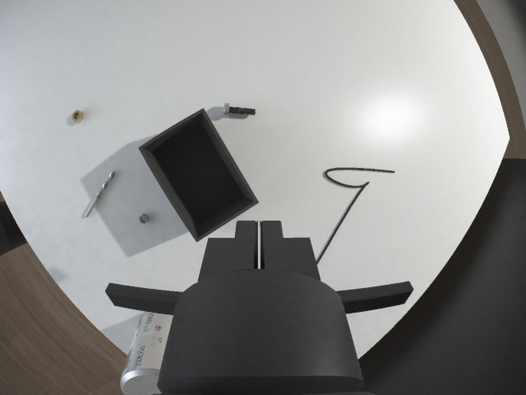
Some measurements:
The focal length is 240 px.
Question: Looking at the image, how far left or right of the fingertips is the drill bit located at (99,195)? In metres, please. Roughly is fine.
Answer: 0.18 m left

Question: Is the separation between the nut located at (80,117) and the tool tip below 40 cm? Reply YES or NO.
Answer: YES

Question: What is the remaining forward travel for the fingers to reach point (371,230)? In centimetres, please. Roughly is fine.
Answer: 14 cm

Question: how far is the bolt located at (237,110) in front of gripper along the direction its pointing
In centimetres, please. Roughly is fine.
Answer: 15 cm

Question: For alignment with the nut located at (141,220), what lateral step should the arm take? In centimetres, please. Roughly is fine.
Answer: 13 cm left

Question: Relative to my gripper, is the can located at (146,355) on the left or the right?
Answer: left

